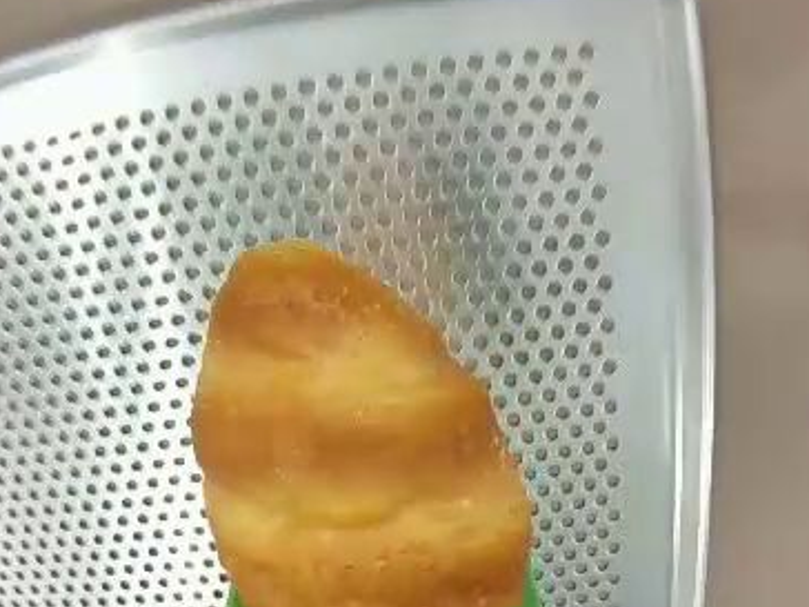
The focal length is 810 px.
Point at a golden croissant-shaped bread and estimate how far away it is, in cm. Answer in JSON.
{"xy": [363, 485], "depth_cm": 11.0}
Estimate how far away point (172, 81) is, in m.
0.22
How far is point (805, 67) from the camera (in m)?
0.21
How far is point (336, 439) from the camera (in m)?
0.11
